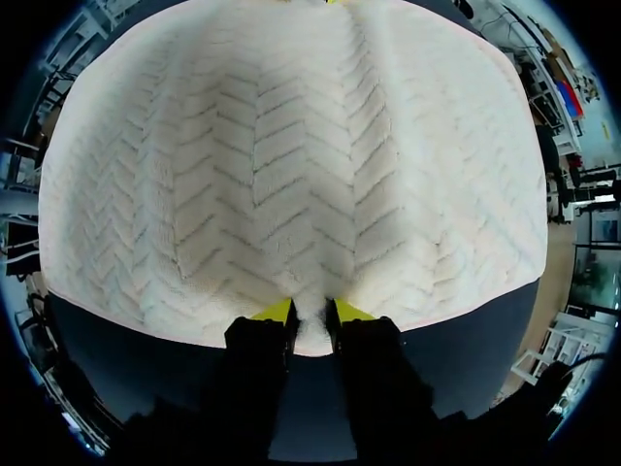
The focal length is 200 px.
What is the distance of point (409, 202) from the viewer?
0.345 ft

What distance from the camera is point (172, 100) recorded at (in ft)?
0.319

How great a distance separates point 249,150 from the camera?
0.102m

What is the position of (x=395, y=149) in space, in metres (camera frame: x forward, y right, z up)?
(0.105, 0.046, 0.046)

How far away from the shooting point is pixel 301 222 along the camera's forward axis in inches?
4.02

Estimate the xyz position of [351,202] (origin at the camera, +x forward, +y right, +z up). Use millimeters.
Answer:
(103, 19, 15)

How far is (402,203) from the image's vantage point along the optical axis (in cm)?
10.5

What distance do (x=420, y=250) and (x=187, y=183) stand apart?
13.9cm

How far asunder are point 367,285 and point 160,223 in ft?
0.410

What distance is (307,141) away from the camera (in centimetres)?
10.3

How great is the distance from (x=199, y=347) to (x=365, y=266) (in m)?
0.116

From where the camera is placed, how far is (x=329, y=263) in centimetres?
10.3

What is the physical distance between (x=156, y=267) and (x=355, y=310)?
11.7 cm

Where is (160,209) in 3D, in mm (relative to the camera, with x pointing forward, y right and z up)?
(97, -93, 13)

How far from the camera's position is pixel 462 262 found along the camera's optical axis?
108 mm

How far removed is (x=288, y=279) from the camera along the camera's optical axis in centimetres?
10.2

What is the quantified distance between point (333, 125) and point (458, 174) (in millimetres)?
89

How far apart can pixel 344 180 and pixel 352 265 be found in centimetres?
4.4
